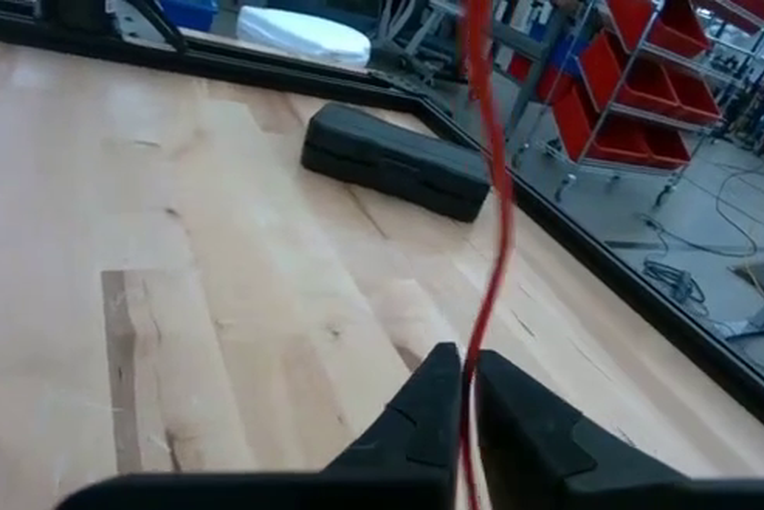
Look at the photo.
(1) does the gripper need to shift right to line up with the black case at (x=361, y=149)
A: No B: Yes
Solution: A
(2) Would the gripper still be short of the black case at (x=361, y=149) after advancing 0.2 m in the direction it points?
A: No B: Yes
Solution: B
